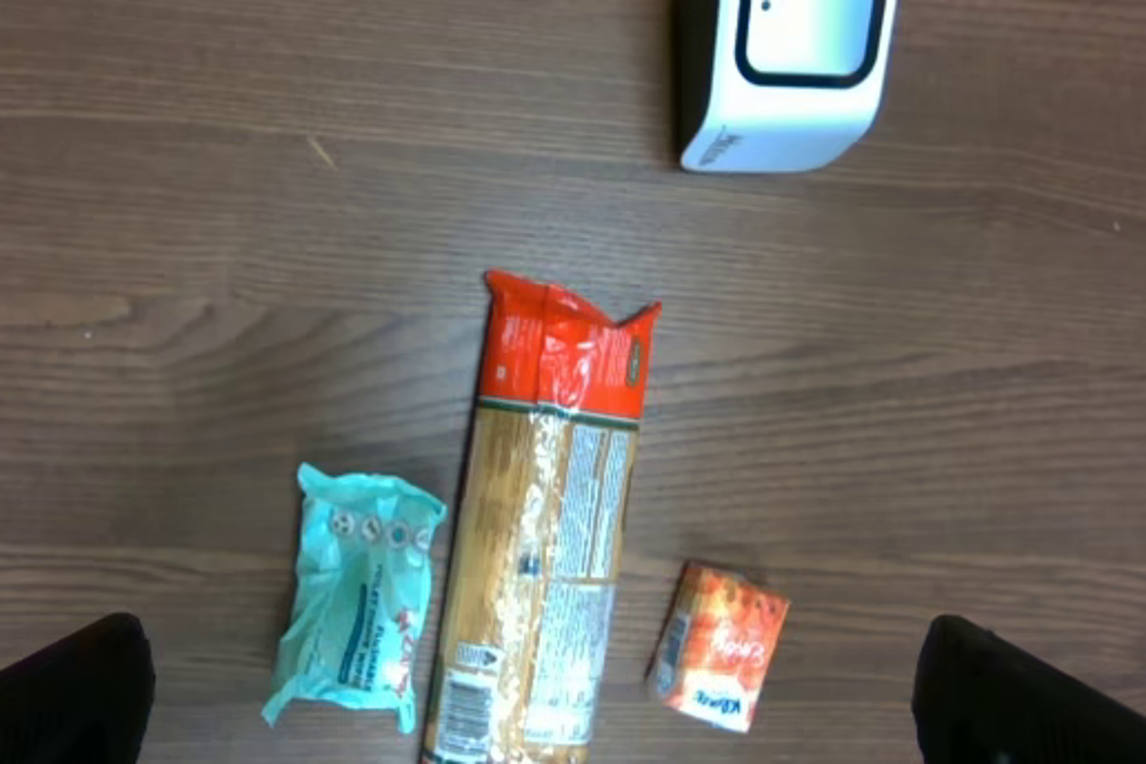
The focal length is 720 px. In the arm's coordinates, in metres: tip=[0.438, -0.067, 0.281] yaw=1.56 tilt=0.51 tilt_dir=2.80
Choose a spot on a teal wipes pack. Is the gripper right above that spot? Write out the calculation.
Teal wipes pack: at (374, 518)
Going straight down, the gripper lands at: (423, 476)
Offset right in the image ≈ -0.025 m
Offset up in the image ≈ -0.019 m
Image right, in the arm's axes = (cos(yaw), sin(yaw)) = (cos(1.56), sin(1.56)) = (0.011, 1.000)
Image up, in the arm's axes = (-sin(yaw), cos(yaw)) = (-1.000, 0.011)
Move = offset right * image right + offset up * image up = -0.025 * (0.011, 1.000) + (-0.019) * (-1.000, 0.011) = (0.019, -0.025) m
New position = tip + move = (0.438, -0.067) + (0.019, -0.025) = (0.457, -0.092) m
Distance to move = sqrt(0.019^2 + (-0.025)^2) = 0.031 m
Lined up (within 0.02 m)? 0.031 >= 0.02, so no
